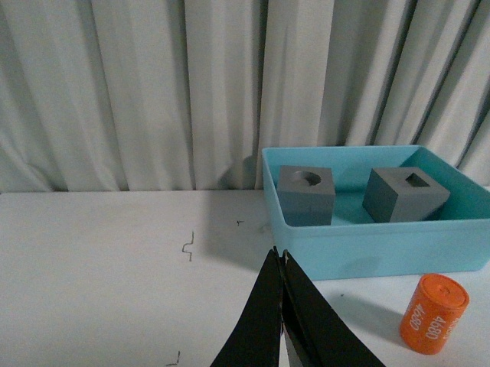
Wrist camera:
<question>Break down the path from the hand to the orange cylinder at (439, 301) into its three gripper-frame parts.</question>
<answer>0.187 m right, then 0.182 m down, then 0.129 m forward.</answer>
<question>how far is the blue box at (354, 248) off the gripper centerline, left or right?</question>
<answer>0.133 m right.</answer>
<question>In this image, is the square-recess cube at (402, 194) less than 0.2 m from the tips of the fingers? Yes or no?</question>
<answer>No.</answer>
